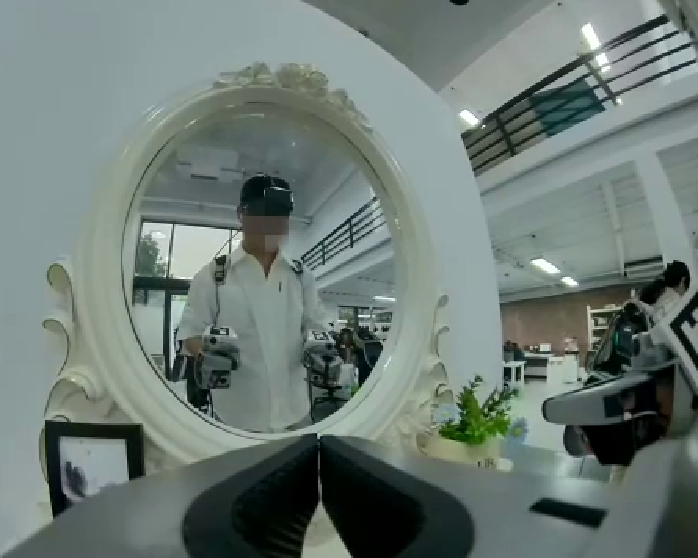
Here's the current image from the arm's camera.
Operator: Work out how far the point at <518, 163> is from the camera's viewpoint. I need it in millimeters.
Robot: 2440 mm
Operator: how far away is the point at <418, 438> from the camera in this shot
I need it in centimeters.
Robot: 36.6 cm
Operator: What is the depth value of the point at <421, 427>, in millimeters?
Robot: 371 mm
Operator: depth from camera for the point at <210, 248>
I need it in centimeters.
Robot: 31.2 cm
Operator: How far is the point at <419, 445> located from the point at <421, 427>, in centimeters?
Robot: 3.7 cm
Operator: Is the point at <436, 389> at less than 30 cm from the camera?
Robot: no
